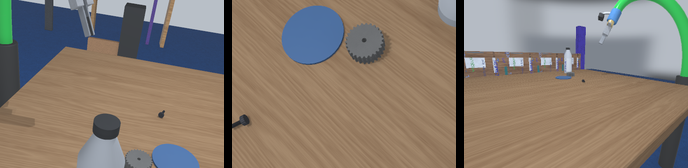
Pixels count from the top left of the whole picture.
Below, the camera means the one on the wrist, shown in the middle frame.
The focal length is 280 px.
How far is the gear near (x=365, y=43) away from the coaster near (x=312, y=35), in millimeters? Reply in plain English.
Going straight from the gear near (x=365, y=43) to the coaster near (x=312, y=35) covers 87 mm.
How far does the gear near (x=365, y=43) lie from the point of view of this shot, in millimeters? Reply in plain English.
By my estimate, the gear near (x=365, y=43) is 359 mm from the camera.
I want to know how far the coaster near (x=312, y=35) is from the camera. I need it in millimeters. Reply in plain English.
The image puts the coaster near (x=312, y=35) at a depth of 403 mm.
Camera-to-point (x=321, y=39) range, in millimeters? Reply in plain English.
Looking through the camera, point (x=321, y=39) is about 397 mm away.
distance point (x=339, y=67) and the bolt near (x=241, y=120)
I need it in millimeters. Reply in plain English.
Taking depth into account, point (x=339, y=67) and the bolt near (x=241, y=120) are 148 mm apart.
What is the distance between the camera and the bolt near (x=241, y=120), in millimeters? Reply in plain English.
In camera coordinates, the bolt near (x=241, y=120) has a depth of 376 mm.
